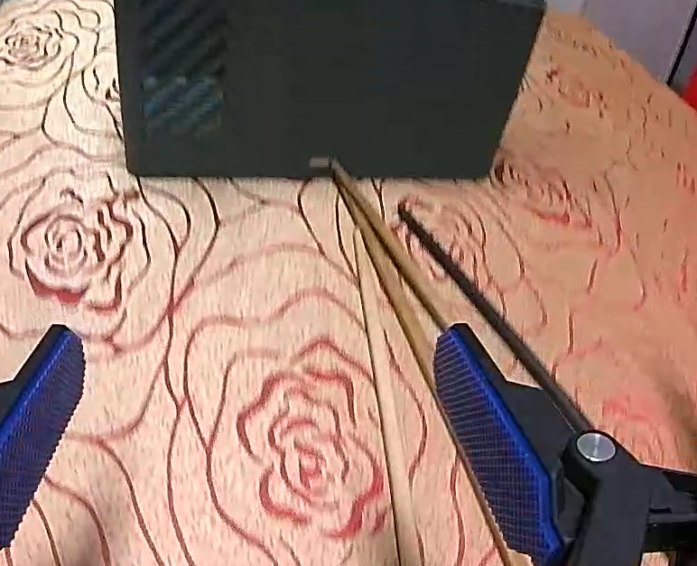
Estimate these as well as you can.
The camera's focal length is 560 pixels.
the spot at [272, 69] distance from viewpoint ... 23.8 centimeters.
direct distance the spot at [532, 208]–the spot at [406, 424] ... 16.5 centimeters.
the spot at [406, 424] depth (from camera) ... 21.0 centimeters.
camera-to-spot at [509, 471] distance ... 8.8 centimeters.
the spot at [435, 543] distance to camera ... 18.0 centimeters.
the spot at [35, 418] depth (from camera) ... 8.7 centimeters.
